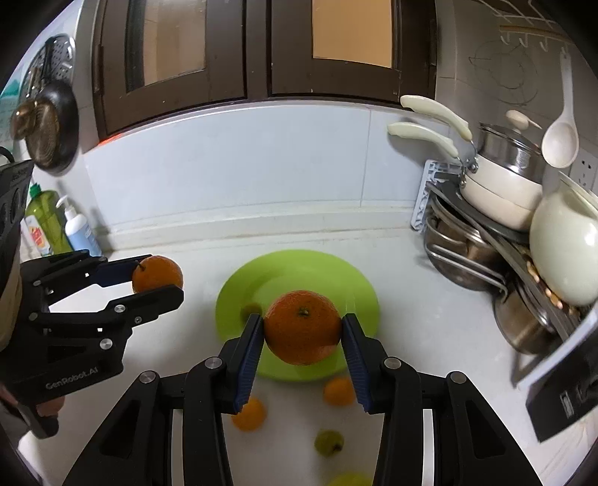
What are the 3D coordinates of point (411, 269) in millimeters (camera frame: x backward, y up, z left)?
(-380, -23, -196)

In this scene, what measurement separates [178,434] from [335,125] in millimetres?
497

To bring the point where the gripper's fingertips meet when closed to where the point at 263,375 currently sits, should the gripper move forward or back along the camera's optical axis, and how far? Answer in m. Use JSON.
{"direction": "forward", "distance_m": 0.112}

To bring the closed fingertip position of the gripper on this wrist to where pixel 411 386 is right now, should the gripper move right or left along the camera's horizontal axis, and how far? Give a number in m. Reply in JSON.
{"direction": "right", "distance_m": 0.035}

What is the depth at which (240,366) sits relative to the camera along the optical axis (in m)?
0.079

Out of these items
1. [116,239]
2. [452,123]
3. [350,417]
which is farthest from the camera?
[116,239]

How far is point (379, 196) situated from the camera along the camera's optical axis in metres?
0.445

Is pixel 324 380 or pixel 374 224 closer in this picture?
pixel 324 380

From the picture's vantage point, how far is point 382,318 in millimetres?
303

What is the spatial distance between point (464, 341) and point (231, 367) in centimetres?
33.1

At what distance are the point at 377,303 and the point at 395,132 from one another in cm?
28.3

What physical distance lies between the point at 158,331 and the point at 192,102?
41.1cm

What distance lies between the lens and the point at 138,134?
0.297 meters

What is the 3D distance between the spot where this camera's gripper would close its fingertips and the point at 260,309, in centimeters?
17.2

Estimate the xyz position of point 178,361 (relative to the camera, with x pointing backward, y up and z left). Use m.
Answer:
(-0.246, -0.135, 0.161)

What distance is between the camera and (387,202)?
1.492 feet

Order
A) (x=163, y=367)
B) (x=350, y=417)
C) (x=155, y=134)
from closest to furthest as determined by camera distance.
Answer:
1. (x=350, y=417)
2. (x=163, y=367)
3. (x=155, y=134)

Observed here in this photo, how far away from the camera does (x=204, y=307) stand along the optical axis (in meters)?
0.318

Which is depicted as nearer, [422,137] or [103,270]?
[103,270]

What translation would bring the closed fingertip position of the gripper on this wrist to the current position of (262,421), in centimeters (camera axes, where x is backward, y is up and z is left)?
(-5.7, -12.8, 4.1)

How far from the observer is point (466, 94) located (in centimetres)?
28.8

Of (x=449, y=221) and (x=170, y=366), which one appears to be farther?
(x=449, y=221)

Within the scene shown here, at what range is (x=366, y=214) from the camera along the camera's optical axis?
45.1 centimetres

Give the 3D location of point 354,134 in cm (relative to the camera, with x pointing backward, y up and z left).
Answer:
(-36.0, 21.6, -9.1)

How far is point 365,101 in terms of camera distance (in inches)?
14.55

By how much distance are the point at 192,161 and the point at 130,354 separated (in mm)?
335

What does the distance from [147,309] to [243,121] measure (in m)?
0.333
